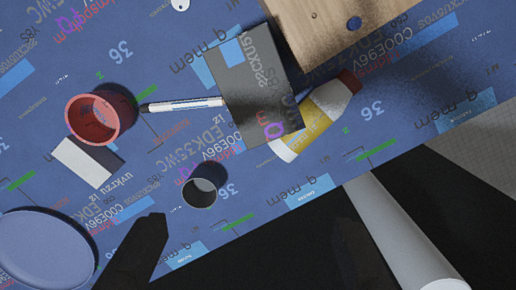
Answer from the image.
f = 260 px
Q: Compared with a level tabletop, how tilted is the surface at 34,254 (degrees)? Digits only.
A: 0
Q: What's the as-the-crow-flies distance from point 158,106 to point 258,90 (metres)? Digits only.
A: 0.164
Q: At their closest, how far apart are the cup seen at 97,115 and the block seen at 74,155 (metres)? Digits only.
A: 0.017
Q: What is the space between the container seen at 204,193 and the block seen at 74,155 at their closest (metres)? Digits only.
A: 0.088
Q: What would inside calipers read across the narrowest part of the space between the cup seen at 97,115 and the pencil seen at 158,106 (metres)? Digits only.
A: 0.010
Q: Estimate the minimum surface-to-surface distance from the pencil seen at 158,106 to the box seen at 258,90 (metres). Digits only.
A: 0.005
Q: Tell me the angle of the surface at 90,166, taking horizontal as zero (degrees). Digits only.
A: 0
